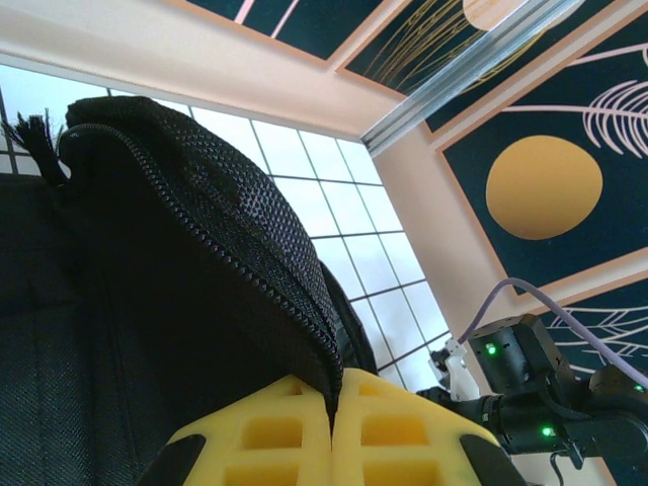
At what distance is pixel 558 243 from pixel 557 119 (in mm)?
205

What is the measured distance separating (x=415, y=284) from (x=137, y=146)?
26.00 inches

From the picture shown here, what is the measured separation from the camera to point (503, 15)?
2.159 ft

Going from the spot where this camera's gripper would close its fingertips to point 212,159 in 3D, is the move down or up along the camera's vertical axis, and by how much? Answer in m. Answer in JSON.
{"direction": "up", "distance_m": 0.052}

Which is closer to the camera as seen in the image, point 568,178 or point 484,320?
point 568,178

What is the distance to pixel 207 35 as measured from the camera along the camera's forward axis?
0.465m

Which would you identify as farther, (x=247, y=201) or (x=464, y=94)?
(x=464, y=94)

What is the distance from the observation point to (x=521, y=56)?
2.242ft

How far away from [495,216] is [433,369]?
1.181ft

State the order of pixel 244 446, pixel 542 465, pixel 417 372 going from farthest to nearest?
pixel 542 465 > pixel 417 372 > pixel 244 446

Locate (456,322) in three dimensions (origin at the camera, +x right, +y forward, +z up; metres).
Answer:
(0.258, 0.769, -0.148)

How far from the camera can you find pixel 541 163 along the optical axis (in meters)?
0.678

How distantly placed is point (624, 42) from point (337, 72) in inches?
16.91

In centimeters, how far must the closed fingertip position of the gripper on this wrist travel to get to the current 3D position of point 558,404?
34.4

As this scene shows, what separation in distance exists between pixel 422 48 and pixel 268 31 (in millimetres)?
285

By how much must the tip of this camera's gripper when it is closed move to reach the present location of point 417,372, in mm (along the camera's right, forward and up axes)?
(142, 504, -155)

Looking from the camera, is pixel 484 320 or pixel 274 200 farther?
pixel 484 320

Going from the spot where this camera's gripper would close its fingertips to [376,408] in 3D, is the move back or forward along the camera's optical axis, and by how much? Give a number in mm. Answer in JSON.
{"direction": "back", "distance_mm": 21}

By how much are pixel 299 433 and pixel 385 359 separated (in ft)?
1.685

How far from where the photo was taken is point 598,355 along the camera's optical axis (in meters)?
0.641

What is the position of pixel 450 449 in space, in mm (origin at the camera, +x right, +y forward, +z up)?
(19, 60, -31)

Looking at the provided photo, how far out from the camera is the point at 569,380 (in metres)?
0.368

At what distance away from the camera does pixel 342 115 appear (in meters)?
0.750

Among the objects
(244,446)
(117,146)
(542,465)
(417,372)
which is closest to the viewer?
(244,446)

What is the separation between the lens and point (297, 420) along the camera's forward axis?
7.1 cm

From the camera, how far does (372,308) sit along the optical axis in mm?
592

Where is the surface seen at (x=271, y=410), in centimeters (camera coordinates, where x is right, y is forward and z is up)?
(-0.9, 7.2, -3.0)
